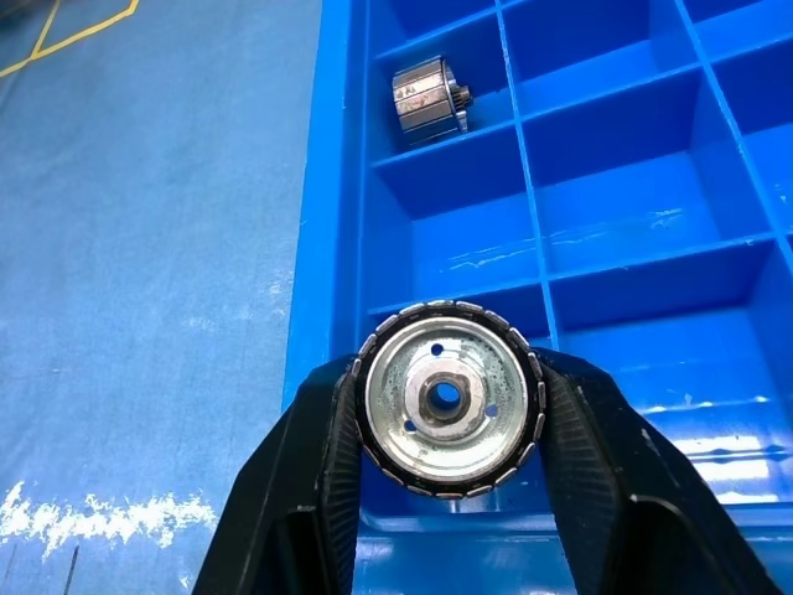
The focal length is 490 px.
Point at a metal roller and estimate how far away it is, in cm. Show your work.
Pixel: (430, 102)
Edge pixels: (397, 108), (469, 90)
Size in pixels = √((469 - 397)² + (108 - 90)²) = 74 px
Real size ≈ 2.9 cm
Distance = focal length · real size / size in pixels = 490 · 2.9 / 74 = 19.2 cm
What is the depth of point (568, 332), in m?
0.154
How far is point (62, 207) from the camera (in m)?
0.324
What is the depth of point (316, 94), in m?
0.171
